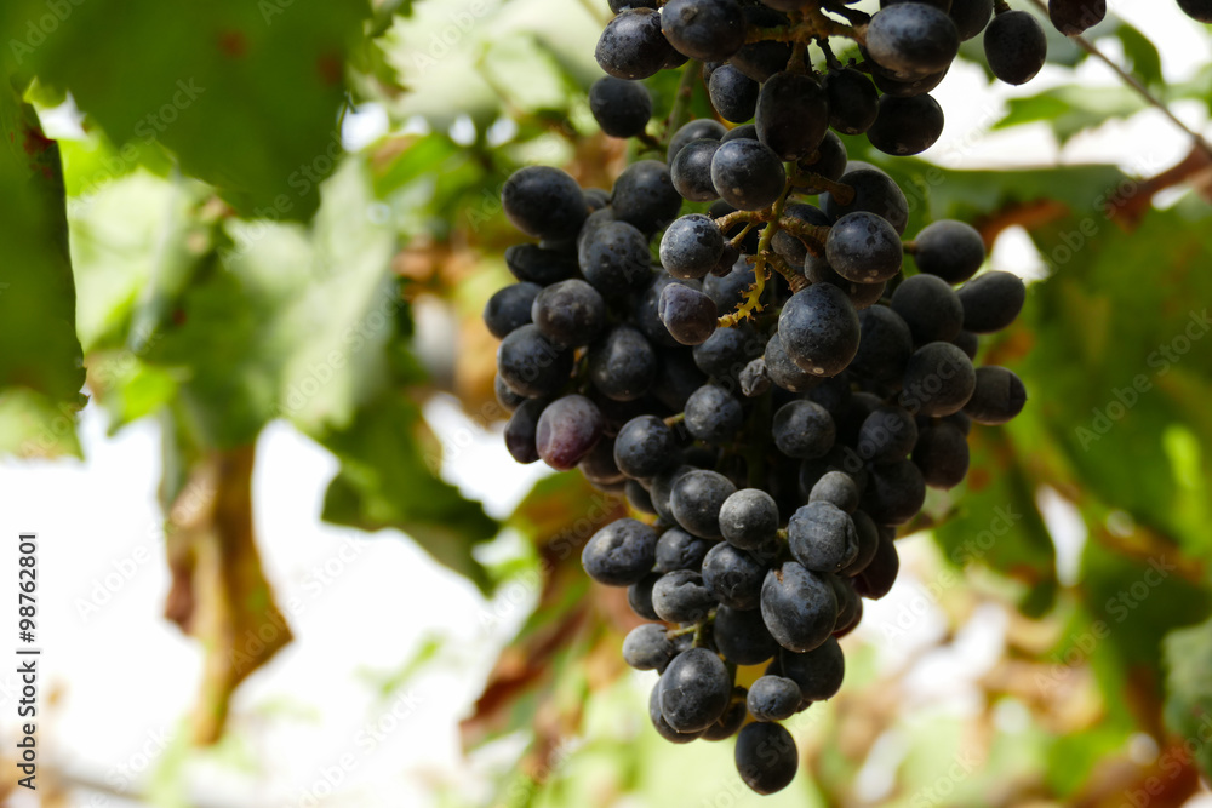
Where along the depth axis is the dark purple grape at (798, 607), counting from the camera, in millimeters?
295 mm

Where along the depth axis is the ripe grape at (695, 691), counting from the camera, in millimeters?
305 mm

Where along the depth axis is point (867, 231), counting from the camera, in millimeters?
283 mm

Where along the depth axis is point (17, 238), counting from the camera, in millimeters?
328 mm

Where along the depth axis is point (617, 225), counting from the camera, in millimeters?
330 mm

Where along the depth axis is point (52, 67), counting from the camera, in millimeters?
351 mm

